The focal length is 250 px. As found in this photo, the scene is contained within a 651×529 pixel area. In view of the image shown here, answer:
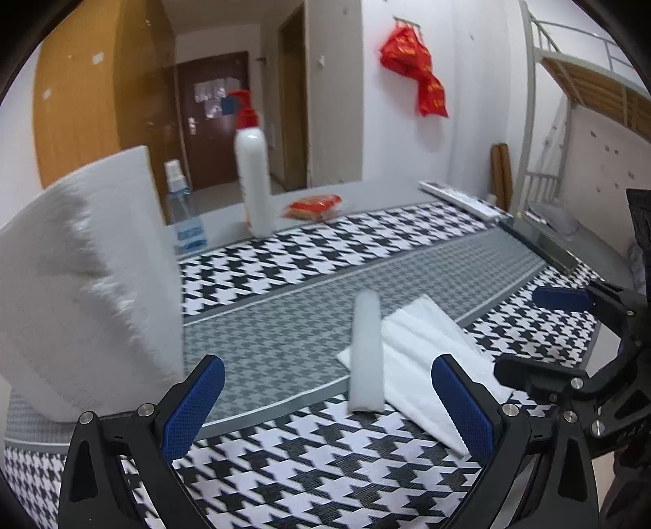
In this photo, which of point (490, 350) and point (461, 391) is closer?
point (461, 391)

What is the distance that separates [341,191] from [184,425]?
0.469 m

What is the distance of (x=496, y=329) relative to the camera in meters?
0.189

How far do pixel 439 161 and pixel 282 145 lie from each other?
177.2cm

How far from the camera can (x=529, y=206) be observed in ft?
3.681

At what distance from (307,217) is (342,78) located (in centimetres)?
135.8

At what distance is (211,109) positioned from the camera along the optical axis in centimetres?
257.7

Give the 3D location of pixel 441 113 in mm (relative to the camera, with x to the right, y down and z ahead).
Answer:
(701, -1039, 1160)

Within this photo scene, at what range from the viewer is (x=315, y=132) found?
66.90 inches

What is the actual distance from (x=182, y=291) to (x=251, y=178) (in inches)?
6.07

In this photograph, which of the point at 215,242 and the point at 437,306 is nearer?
the point at 437,306

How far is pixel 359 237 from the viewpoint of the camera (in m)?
0.322

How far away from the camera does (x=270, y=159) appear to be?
10.258 feet

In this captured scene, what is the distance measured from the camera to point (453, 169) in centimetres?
156.1

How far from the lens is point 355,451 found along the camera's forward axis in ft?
0.406

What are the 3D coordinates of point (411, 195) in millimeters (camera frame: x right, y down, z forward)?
(168, -176, 461)

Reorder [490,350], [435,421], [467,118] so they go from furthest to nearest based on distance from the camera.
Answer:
[467,118] > [490,350] > [435,421]
